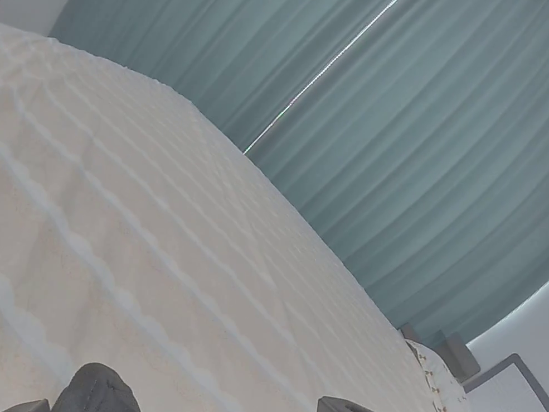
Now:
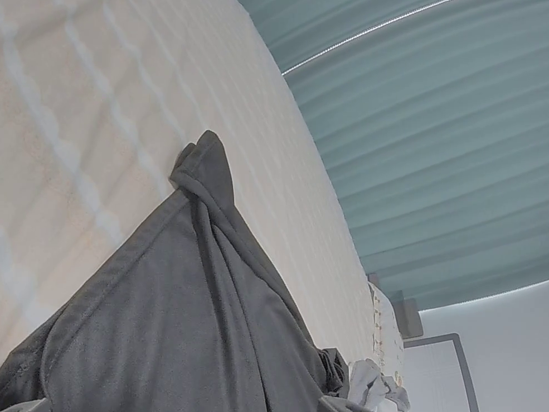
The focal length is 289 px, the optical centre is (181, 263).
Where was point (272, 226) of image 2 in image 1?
[285, 403]
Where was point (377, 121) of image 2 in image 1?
[358, 166]
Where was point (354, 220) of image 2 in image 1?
[368, 276]
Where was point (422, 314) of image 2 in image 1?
[471, 346]
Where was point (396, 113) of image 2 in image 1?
[373, 151]
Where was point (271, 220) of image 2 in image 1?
[281, 393]
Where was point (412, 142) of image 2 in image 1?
[400, 174]
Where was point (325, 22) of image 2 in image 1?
[272, 84]
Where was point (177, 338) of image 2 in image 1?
out of view
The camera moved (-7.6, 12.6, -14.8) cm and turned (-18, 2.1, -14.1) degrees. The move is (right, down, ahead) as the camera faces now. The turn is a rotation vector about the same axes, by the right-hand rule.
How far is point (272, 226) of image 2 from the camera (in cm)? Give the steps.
Same point in image 1: (285, 403)
Lens distortion: too large to triangulate
Depth by eye ≈ 43.5 cm
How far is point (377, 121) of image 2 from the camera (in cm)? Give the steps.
Same point in image 1: (358, 166)
Lens distortion: too large to triangulate
Depth by eye ≈ 125.6 cm
